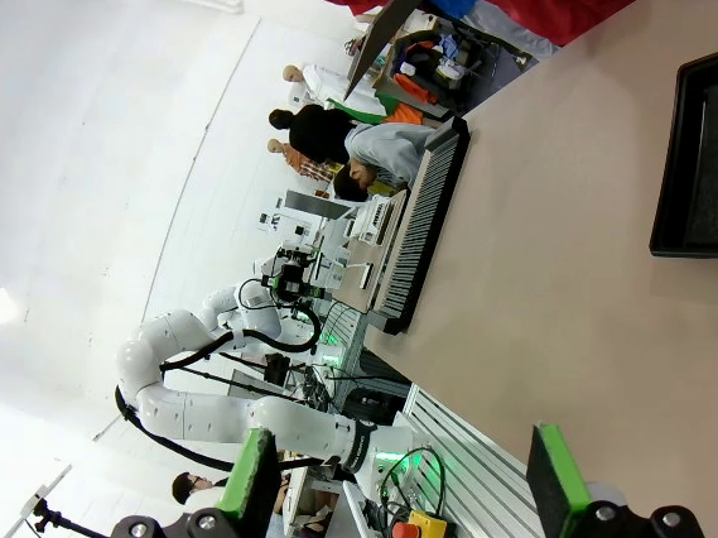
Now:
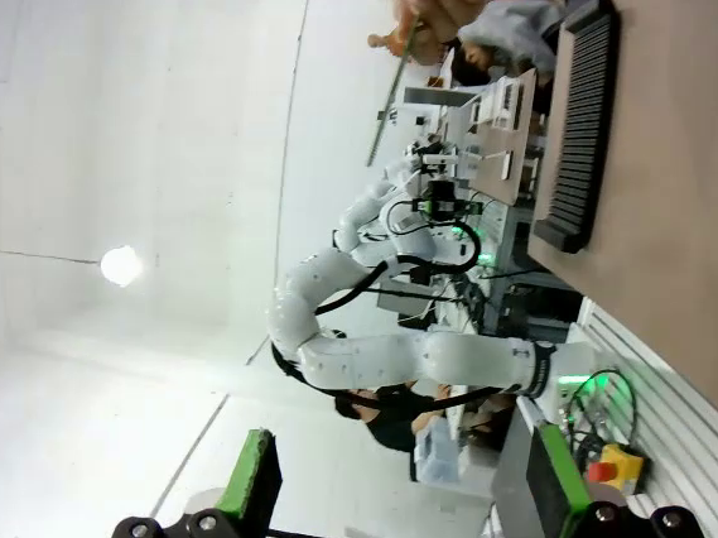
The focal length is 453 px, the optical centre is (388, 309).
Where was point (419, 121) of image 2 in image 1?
[299, 231]
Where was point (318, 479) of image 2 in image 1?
out of view
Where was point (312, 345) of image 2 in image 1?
[151, 391]
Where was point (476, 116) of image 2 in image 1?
[349, 231]
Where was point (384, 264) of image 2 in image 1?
[230, 334]
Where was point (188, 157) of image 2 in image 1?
[78, 217]
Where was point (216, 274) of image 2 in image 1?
[78, 342]
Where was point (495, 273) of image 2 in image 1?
[341, 375]
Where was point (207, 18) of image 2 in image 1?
[132, 84]
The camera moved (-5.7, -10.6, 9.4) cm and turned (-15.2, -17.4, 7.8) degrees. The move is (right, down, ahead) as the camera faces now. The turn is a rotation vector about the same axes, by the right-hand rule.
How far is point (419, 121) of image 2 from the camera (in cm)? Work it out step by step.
Same point in image 1: (299, 231)
Lens distortion: too large to triangulate
Depth by eye ~ 423.0 cm
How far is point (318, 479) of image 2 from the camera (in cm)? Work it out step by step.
Same point in image 1: out of view, so can't triangulate
Depth by eye ~ 323.9 cm
